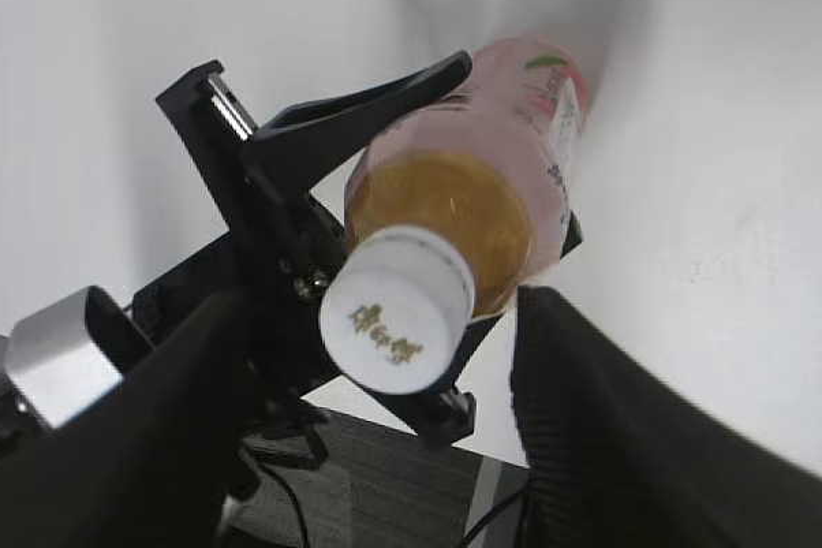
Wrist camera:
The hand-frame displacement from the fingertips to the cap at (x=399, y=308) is 0.1in to the right, 0.5in up and 0.4in back.
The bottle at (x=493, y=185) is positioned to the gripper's right.
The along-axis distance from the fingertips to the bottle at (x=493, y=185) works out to 1.1in.
